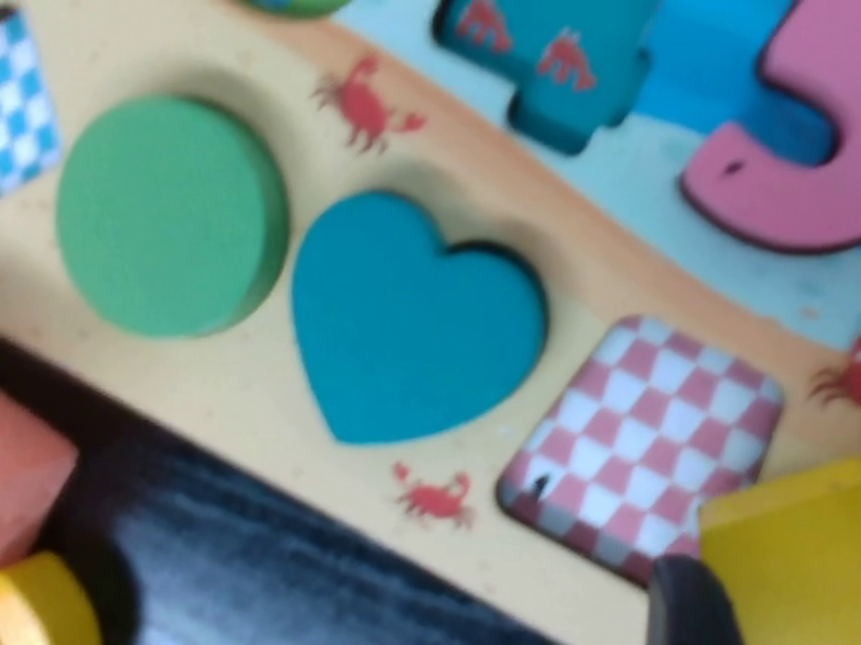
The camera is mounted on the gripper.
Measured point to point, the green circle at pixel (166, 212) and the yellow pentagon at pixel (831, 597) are 7 cm apart.
